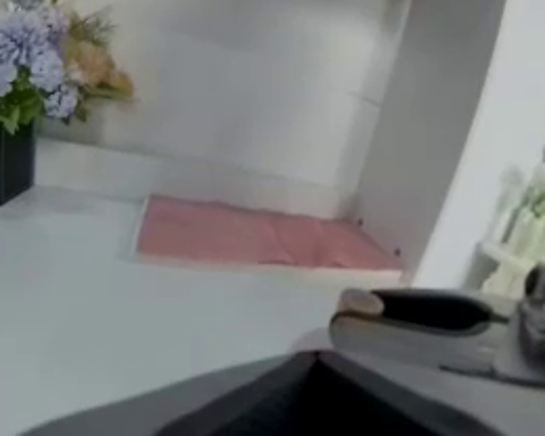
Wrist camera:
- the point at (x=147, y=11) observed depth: 408 millimeters
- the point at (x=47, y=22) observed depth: 364 millimeters
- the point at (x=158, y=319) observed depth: 330 millimeters
